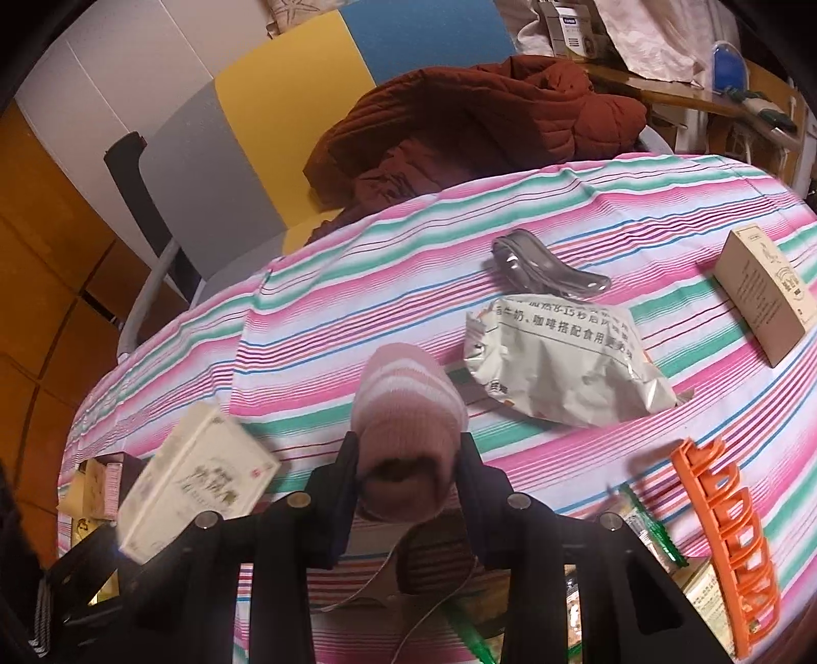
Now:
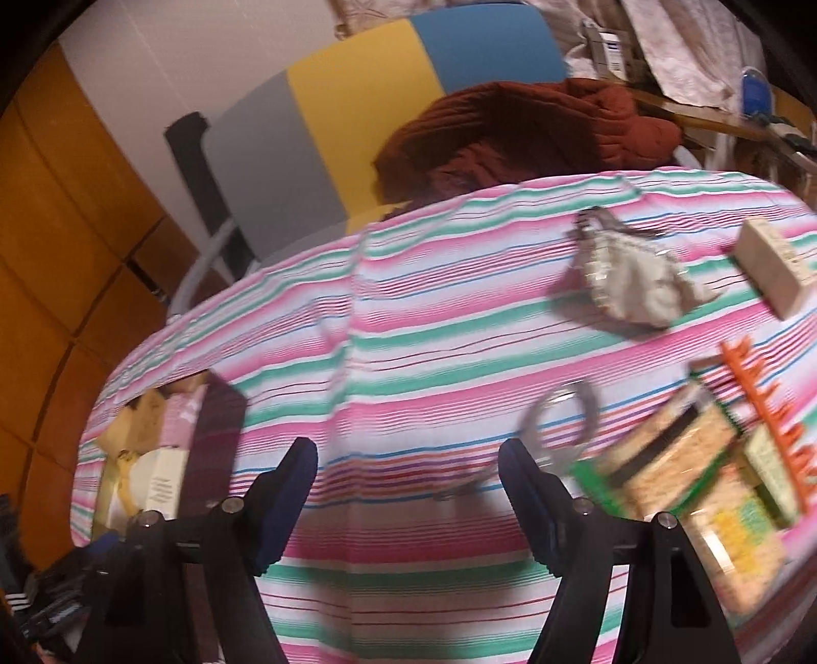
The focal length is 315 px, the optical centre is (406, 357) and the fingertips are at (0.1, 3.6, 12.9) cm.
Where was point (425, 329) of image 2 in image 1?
[301, 414]
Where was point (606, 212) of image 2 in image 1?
[532, 234]
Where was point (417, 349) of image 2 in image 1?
[290, 441]
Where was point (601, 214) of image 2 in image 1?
[521, 240]
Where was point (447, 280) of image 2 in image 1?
[332, 344]
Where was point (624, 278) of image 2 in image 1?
[532, 371]
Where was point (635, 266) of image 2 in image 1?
[548, 357]
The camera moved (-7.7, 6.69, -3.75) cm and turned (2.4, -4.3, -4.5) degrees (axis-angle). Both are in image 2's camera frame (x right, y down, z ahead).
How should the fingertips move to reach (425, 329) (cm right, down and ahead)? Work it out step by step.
Match in image 1: (301, 414)
Lens distortion: small
With the camera's turn undone = (301, 414) rotated by (-2.4, 4.3, 4.5) degrees = (321, 419)
Parallax in x = 321 - 425 = -104 px
Pixels from centre = 321 - 406 = -85 px
Depth = (focal length × move right - pixels from centre × move ahead) / parallax = (315 × (-7.7) - (-85) × (-3.75)) / (-104) = (-2425.5 - 318.75) / (-104) = -2744.25 / (-104) = 26.4 cm
Right of the camera = (x - centre x) × depth / focal length = (425 - 406) × 26.4 / 315 = 1.6 cm
Down from the camera = (y - centre y) × depth / focal length = (329 - 357) × 26.4 / 315 = -2.3 cm
From the fingertips = (right, down, depth) - fingertips = (1.6, -2.3, 26.4) - (0.1, 3.6, 12.9) = (1.5, -5.9, 13.5) cm
Between the fingers? no
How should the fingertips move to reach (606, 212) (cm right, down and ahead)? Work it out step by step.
Match in image 1: (532, 234)
Lens distortion: too large to triangulate
Depth by eye ≈ 21.4 cm
Right of the camera ≈ 17.6 cm
Down from the camera ≈ -12.9 cm
From the fingertips = (right, down, depth) - fingertips = (17.6, -12.9, 21.4) - (0.1, 3.6, 12.9) = (17.5, -16.5, 8.5) cm
Between the fingers? no
